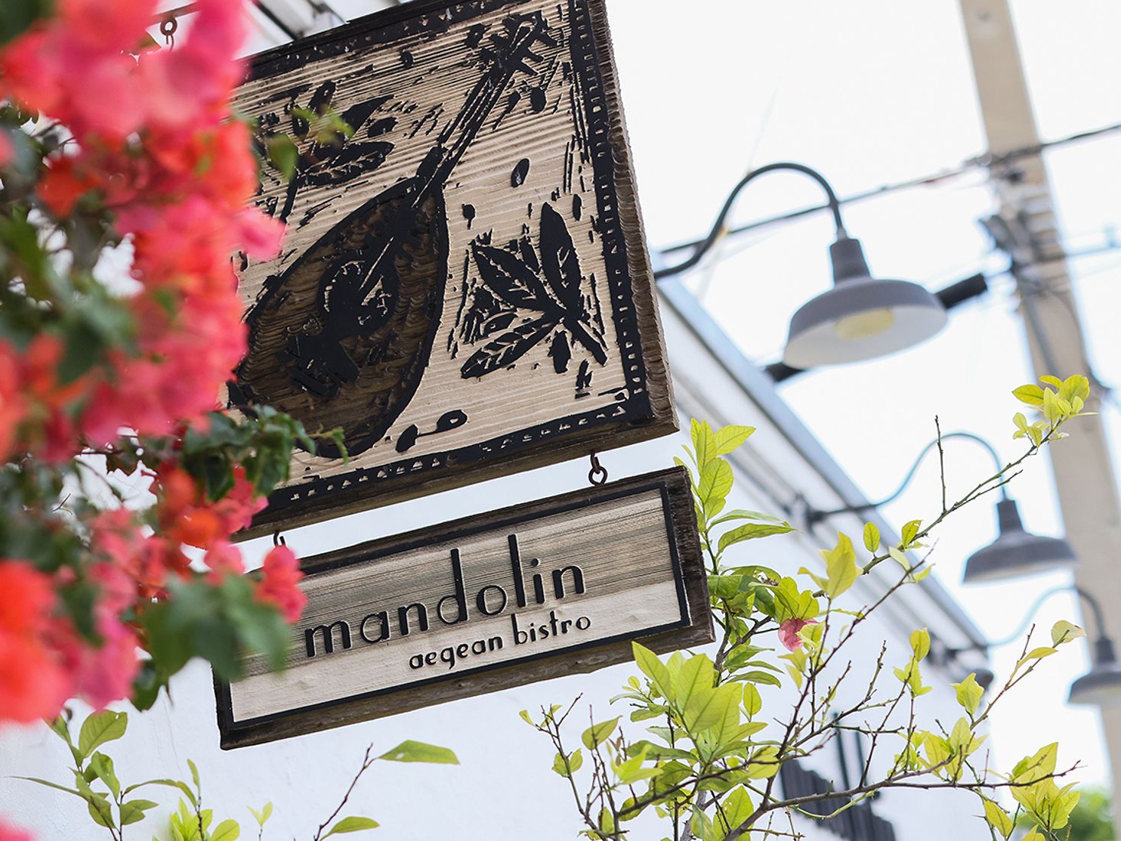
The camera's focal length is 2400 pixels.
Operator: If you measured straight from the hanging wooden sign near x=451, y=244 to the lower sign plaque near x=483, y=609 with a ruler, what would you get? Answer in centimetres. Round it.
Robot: Just about 63 cm.
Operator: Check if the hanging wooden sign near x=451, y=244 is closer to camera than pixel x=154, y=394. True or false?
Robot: False.
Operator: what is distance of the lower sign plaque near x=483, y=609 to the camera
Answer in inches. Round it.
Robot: Estimated at 150 in.
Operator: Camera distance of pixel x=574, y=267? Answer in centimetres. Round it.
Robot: Approximately 391 cm.
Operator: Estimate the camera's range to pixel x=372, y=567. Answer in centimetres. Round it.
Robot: It's roughly 393 cm from the lens.
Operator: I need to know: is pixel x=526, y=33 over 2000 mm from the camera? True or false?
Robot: True.
